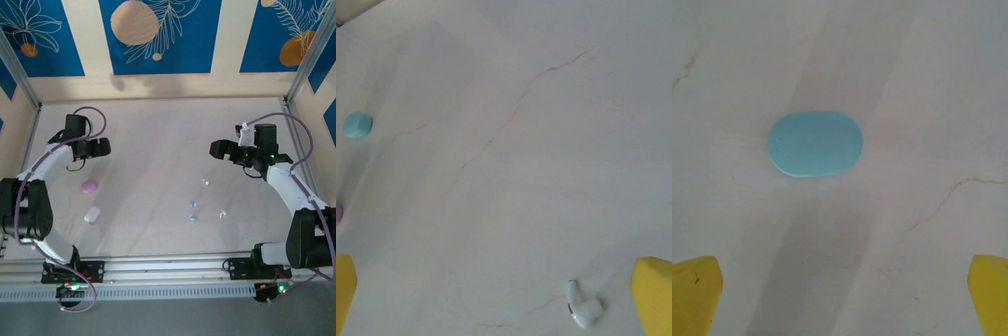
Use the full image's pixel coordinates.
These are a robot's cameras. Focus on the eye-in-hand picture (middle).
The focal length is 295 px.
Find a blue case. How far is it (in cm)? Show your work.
Pixel: (357, 124)
Opposite edges: (354, 138), (361, 112)
Apparent span = sqrt((361 - 354)**2 + (138 - 112)**2) = 27 px
Real span ~ 4.5 cm
Distance = focal length * real span / apparent span = 295 * 4.5 / 27 = 49.2 cm
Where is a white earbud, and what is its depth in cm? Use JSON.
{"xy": [582, 306], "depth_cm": 21.7}
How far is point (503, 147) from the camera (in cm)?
30.8
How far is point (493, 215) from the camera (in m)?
0.294
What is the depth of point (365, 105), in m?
0.537
